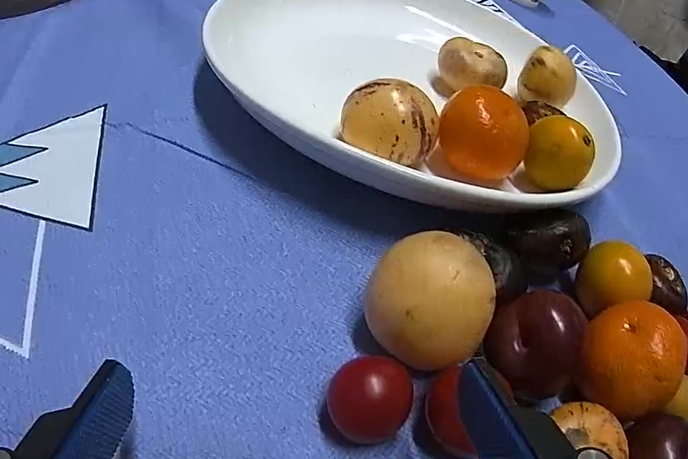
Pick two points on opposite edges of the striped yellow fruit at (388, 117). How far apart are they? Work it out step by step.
True span ≈ 4.4 cm
Opposite edges: (346, 100), (437, 138)
Span in pixels = sqrt((437 - 346)^2 + (138 - 100)^2) = 99 px
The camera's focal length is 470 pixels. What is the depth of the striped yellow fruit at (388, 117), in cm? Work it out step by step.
Distance = focal length * true span / span in pixels = 470 * 4.4 / 99 = 20.9 cm
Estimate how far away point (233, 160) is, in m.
0.220
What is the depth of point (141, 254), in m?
0.180
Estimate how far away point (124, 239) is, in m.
0.184
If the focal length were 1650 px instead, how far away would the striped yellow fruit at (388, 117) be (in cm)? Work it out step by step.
Distance = focal length * true span / span in pixels = 1650 * 4.4 / 99 = 73.3 cm
